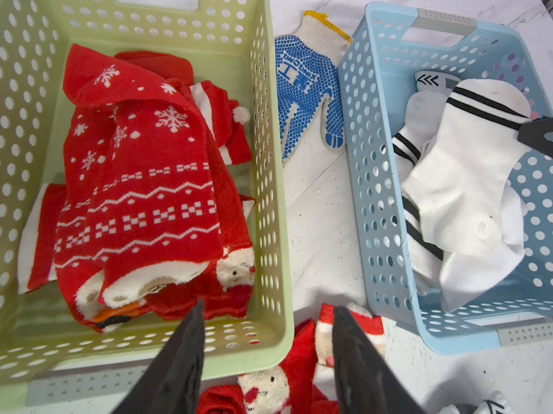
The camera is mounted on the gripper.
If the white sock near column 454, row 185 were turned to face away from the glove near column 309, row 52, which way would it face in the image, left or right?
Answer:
right
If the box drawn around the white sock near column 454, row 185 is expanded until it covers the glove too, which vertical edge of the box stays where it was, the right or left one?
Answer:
right
